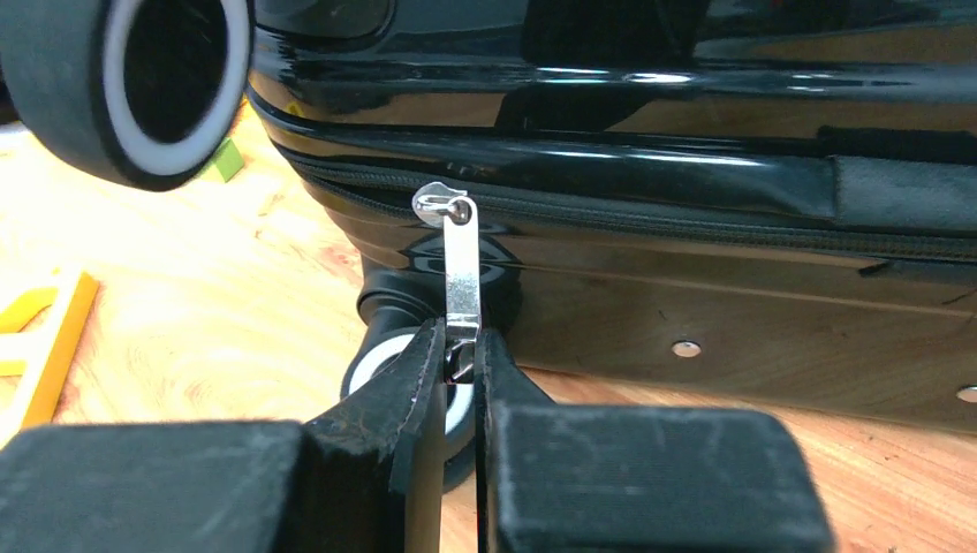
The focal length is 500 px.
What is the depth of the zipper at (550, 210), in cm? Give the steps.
Real size ≈ 17.0 cm
Endpoints: (307, 180), (935, 260)
Apparent size = √((935 − 307)² + (260 − 180)²) = 633 px
Distance from the camera = focal length × real size ÷ apparent size = 500 × 17.0 ÷ 633 = 13.4 cm
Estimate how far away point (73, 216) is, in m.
0.37
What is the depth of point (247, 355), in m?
0.27
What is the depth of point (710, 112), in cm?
10.8
